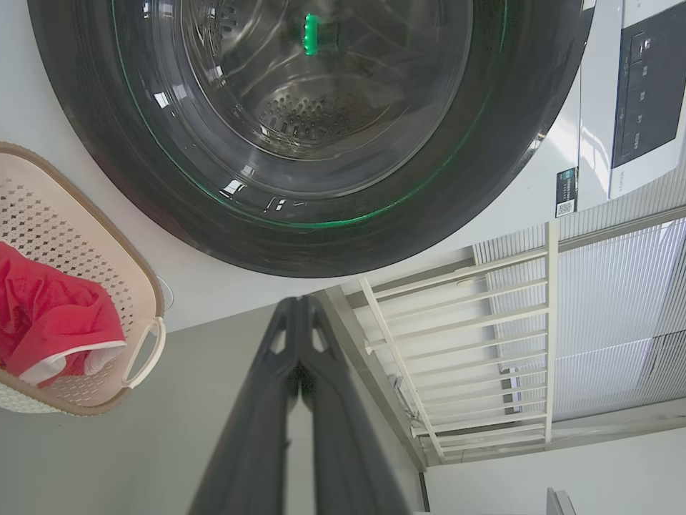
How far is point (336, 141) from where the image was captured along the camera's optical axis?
43.2 cm

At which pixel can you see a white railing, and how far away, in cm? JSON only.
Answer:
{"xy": [470, 342], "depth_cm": 184.4}

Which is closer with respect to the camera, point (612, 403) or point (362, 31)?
point (362, 31)

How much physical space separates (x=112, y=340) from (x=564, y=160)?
50.7cm

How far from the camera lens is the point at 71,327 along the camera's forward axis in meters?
0.30

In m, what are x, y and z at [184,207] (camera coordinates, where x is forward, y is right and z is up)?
(0.396, -0.188, 0.060)

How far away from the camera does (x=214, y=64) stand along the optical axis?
1.202ft

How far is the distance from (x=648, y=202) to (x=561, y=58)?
58.00 inches

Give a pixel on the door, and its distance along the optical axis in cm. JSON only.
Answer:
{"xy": [520, 143], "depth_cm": 36.3}

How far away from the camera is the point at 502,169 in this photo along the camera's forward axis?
0.38 metres

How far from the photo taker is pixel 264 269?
43.7cm

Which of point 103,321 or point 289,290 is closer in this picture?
point 103,321

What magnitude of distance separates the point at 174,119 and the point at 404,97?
25.3 centimetres

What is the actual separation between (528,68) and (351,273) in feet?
0.88

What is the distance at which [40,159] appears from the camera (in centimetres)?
35.1

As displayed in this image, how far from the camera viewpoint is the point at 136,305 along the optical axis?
48.2 centimetres

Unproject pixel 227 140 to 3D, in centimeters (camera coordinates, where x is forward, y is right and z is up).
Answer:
(40.8, -13.8, 14.0)

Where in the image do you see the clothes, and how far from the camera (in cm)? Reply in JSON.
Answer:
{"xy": [19, 301], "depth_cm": 31.2}

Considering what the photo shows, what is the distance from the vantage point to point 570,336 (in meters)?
1.83

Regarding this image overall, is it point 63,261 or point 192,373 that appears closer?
point 63,261
